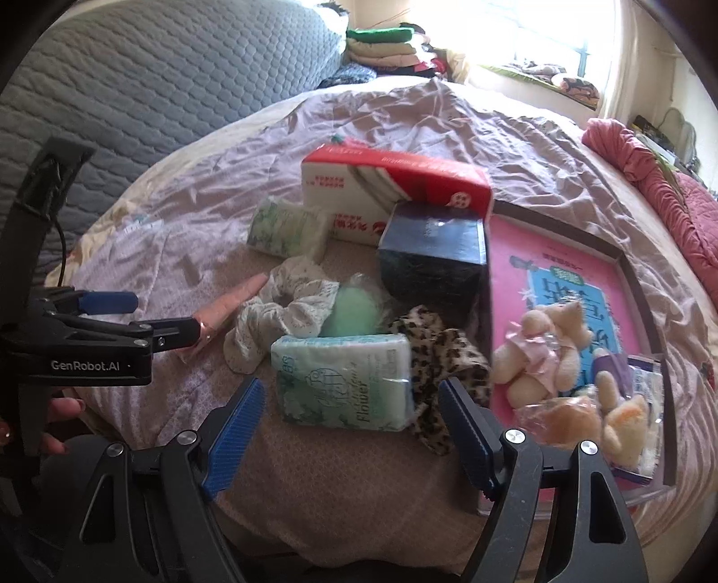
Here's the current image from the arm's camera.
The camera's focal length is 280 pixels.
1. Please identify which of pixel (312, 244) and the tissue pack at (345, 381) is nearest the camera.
The tissue pack at (345, 381)
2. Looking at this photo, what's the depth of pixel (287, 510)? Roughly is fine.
141mm
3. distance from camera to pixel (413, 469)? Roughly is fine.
146mm
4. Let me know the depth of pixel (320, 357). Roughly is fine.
143mm
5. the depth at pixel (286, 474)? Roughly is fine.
147mm
